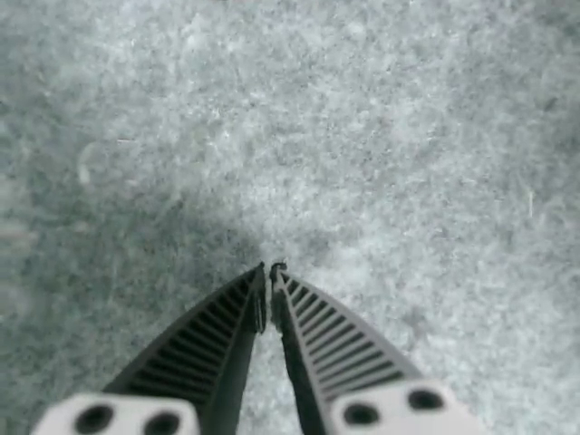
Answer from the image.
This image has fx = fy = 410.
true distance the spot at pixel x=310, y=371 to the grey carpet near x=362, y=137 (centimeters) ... 8.1
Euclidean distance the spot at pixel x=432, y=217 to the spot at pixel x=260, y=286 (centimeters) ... 6.3
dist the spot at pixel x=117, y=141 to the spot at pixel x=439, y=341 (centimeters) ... 12.3
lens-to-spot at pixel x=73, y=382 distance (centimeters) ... 12.6
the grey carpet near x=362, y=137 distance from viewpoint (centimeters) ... 13.7
